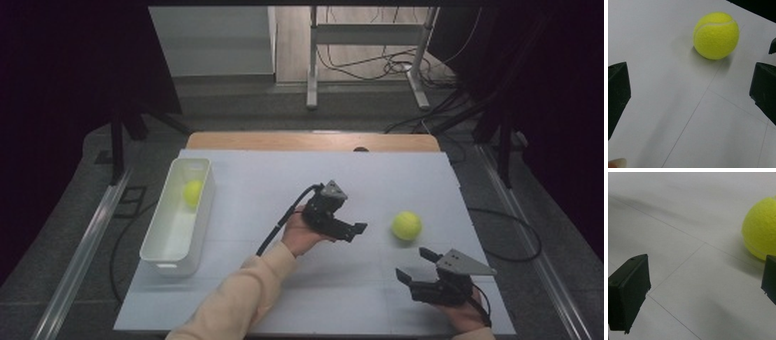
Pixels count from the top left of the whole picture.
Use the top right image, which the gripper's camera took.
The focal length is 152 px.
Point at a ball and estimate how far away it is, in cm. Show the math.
Position in the image: (716, 34)
Opposite edges: (692, 36), (739, 36)
Span in pixels = 739 - 692 = 47 px
Actual span ≈ 6.4 cm
Distance from the camera = focal length * actual span / span in pixels = 152 * 6.4 / 47 = 20.7 cm
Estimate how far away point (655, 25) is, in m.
0.27
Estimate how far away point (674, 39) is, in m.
0.26
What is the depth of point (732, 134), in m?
0.19
